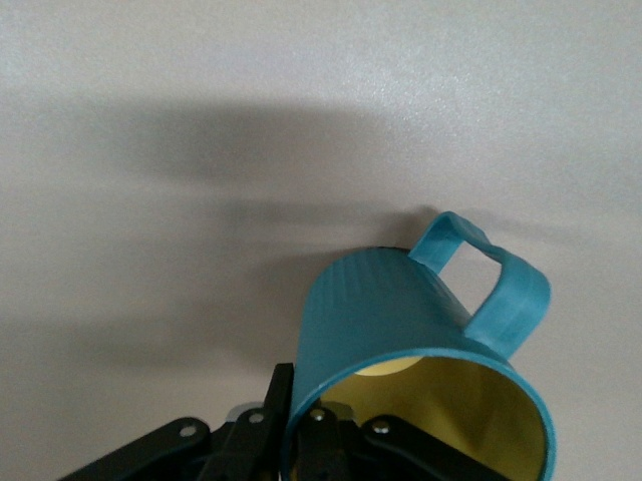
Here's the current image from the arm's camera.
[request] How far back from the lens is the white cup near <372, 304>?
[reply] This photo doesn't show any white cup.
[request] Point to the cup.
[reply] <401, 332>
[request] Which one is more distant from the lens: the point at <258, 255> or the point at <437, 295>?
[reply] The point at <258, 255>.
